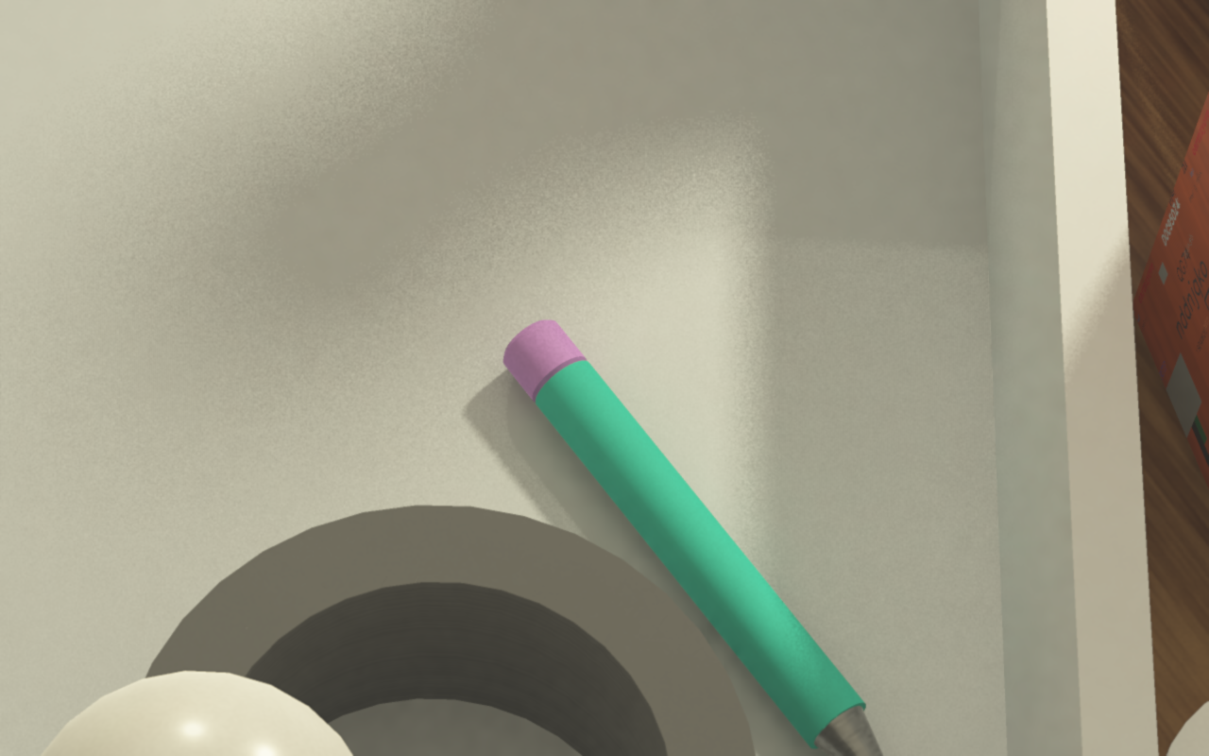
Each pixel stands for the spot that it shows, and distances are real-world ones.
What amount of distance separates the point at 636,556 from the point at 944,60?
12.4cm

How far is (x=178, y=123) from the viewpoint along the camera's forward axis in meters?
0.77

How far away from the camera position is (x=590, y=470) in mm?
732

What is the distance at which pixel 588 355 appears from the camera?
2.460ft

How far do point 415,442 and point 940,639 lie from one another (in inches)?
4.01

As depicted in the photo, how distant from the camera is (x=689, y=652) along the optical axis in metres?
0.67

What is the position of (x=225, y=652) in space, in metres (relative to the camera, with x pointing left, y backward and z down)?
(0.062, -0.664, 0.045)

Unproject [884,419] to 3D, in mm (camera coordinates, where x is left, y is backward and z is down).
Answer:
(-52, -747, 8)

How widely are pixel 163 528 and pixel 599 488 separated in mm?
79

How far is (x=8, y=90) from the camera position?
0.77 metres

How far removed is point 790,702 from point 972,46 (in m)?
0.15

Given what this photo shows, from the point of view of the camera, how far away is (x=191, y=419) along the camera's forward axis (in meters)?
0.74

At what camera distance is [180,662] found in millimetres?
663

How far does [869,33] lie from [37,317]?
0.561 ft

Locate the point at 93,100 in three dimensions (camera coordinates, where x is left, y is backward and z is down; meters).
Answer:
(0.097, -0.769, -0.053)

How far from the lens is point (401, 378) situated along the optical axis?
0.74m

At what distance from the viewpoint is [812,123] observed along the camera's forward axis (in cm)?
77.7

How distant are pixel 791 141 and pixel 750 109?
0.01 m
